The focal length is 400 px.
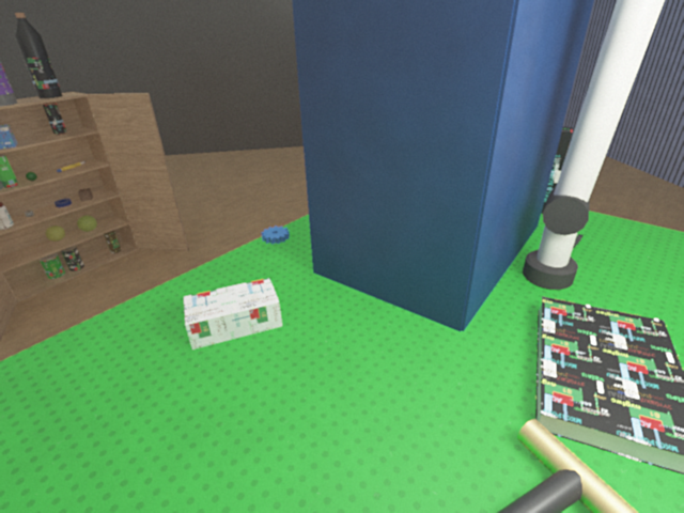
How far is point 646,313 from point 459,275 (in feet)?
0.958

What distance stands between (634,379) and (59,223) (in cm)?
231.1

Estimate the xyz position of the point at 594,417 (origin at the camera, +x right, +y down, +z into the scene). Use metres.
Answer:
(0.247, 0.157, 0.391)

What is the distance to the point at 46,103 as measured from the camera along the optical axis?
5.691 ft

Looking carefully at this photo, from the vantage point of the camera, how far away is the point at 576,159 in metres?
0.527

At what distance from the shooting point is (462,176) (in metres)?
0.442

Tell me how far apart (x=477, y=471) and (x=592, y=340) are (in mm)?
230

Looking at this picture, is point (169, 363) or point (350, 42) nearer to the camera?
point (350, 42)

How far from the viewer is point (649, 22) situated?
437mm

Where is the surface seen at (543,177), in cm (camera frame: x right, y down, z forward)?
(34.9, -13.6, 69.1)

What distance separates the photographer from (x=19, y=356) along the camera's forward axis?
52.2cm

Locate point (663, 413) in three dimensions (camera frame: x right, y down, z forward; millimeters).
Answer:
(316, 154, 393)

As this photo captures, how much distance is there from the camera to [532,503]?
0.324m

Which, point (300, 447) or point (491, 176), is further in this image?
point (491, 176)

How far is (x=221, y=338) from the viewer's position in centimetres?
53.1

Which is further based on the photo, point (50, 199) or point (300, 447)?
point (50, 199)

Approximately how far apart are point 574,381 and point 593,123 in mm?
314

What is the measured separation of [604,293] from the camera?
603mm

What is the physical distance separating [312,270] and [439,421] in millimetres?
336

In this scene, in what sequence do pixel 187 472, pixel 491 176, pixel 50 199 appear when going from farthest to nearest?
pixel 50 199 → pixel 491 176 → pixel 187 472

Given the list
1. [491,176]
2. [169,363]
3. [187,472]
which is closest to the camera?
[187,472]

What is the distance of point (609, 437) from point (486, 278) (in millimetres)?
234

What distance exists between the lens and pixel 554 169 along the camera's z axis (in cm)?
79.6
